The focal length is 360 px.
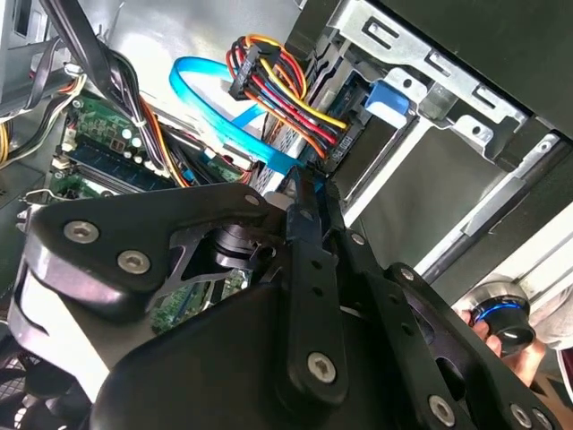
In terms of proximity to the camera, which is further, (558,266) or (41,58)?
(558,266)

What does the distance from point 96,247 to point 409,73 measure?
118mm

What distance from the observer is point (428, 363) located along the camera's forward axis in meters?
0.08

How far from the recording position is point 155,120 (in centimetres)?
23.6

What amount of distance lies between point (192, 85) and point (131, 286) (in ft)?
0.84

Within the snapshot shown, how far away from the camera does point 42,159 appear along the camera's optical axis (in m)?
0.32

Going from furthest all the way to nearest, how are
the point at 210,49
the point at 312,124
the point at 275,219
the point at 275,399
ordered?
the point at 210,49
the point at 312,124
the point at 275,219
the point at 275,399

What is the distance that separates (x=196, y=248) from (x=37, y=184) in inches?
11.30

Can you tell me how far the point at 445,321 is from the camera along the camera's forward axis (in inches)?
4.06

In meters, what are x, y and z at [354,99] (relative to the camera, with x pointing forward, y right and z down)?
(0.146, 0.029, -0.047)

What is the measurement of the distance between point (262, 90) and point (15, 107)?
0.526ft

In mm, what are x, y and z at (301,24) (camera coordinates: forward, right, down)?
(114, 5, -61)

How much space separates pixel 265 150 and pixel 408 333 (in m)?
0.10

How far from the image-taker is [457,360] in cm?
9.6

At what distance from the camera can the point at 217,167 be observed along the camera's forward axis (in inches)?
10.41

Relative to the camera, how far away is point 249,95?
14.6 centimetres

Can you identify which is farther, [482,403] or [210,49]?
[210,49]

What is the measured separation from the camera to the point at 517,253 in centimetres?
37.8

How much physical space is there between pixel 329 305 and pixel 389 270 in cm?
4.5

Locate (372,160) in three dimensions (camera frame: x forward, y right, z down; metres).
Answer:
(0.156, 0.039, -0.023)

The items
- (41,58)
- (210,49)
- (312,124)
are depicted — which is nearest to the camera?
(312,124)

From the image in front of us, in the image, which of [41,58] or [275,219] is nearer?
[275,219]

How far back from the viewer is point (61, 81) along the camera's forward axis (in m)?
0.24
